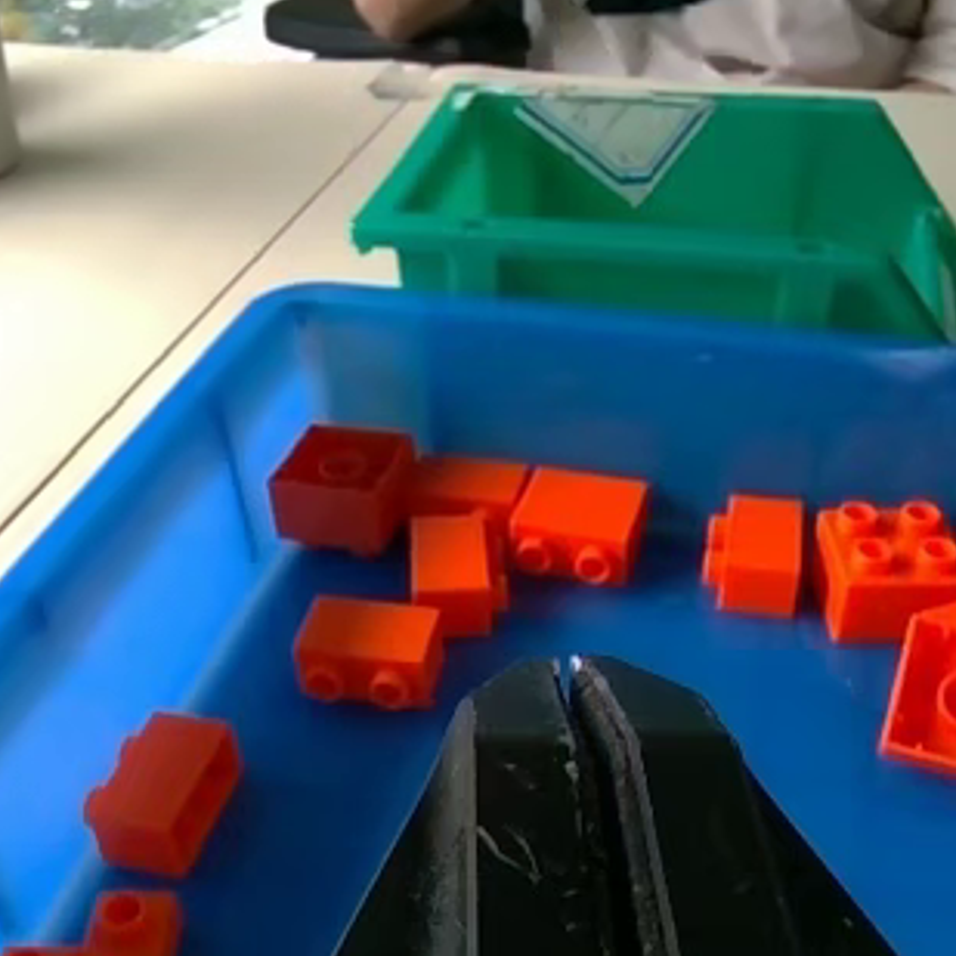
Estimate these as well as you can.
The span of the bricks from edge to edge is 3.2 cm.
Of the pair the person and the bricks, the one farther out is the person.
The actual distance between the person and the bricks is close to 74.3 cm.
